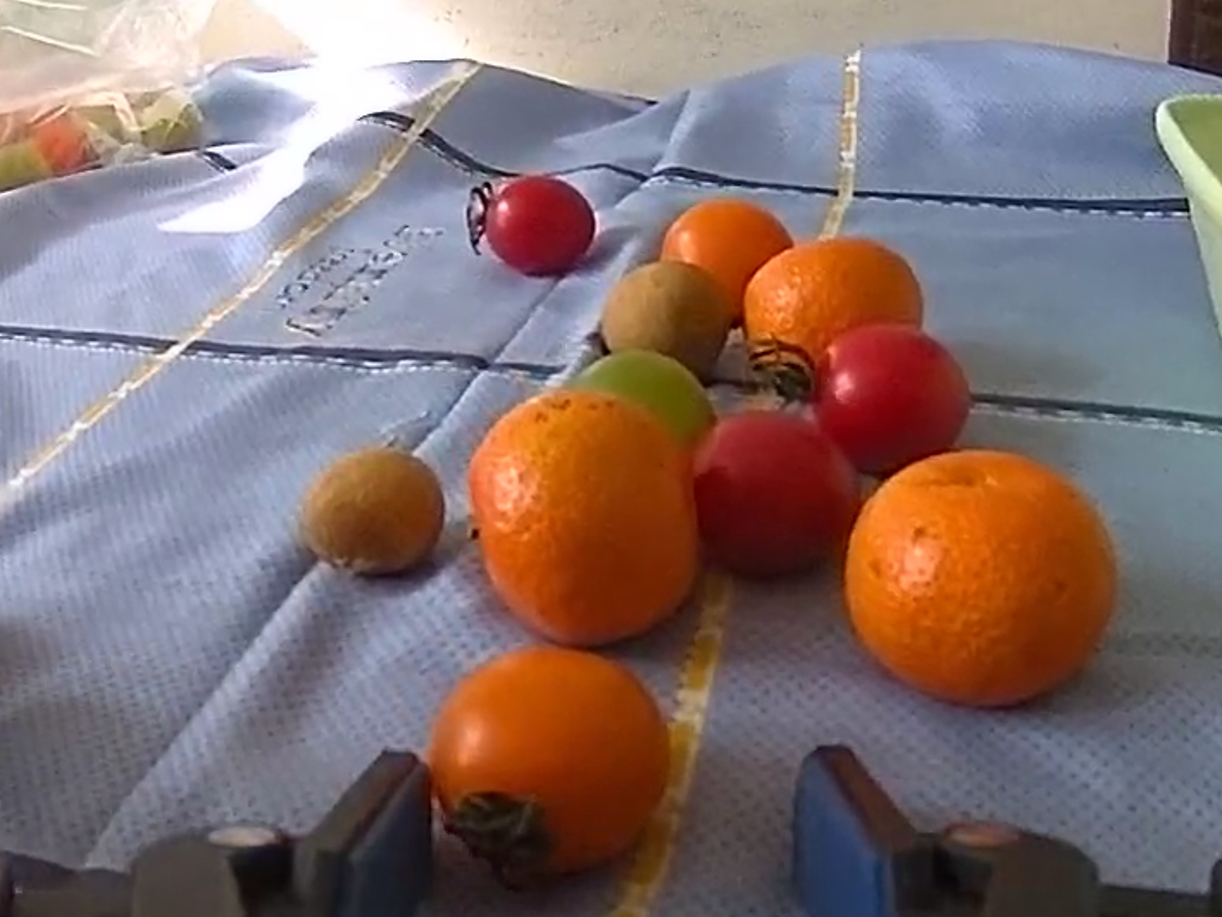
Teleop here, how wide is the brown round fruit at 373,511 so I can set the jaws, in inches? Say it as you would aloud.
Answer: one inch
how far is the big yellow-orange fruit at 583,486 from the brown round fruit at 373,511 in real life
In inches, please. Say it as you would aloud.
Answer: two inches
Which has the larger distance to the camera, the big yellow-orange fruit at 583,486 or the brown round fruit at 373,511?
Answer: the brown round fruit
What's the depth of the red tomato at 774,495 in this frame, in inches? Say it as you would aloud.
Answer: eight inches
